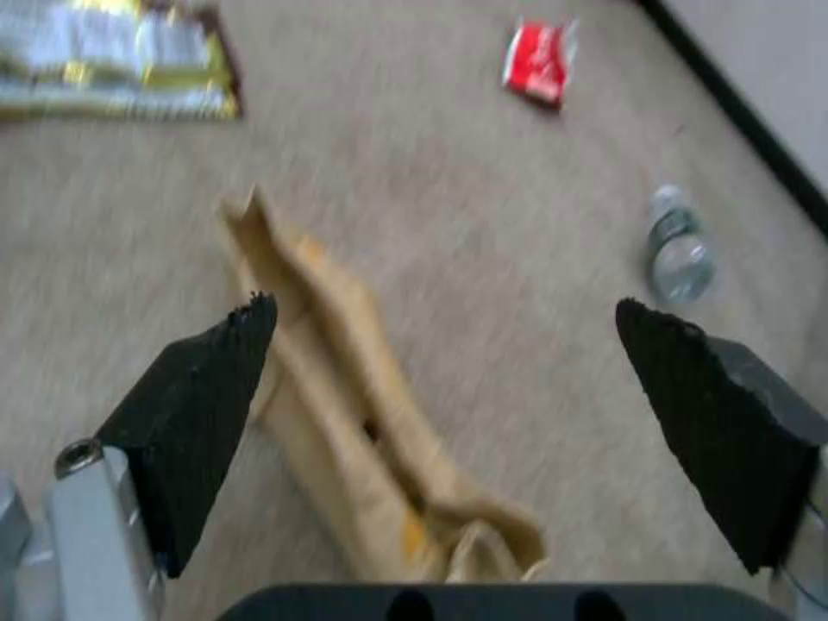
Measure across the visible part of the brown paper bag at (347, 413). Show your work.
Physical span ≈ 7.1 cm
Edges: (286, 458), (403, 373)
Apparent span = sqrt((403 - 286)^2 + (458 - 373)^2) = 145 px
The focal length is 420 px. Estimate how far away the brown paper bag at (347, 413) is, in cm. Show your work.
Distance from the camera = focal length * physical span / apparent span = 420 * 7.1 / 145 = 20.6 cm
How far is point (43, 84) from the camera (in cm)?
23.0
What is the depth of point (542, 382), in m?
0.333
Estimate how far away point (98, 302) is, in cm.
20.8
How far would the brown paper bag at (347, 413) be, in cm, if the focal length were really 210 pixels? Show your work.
Distance from the camera = focal length * physical span / apparent span = 210 * 7.1 / 145 = 10.3 cm
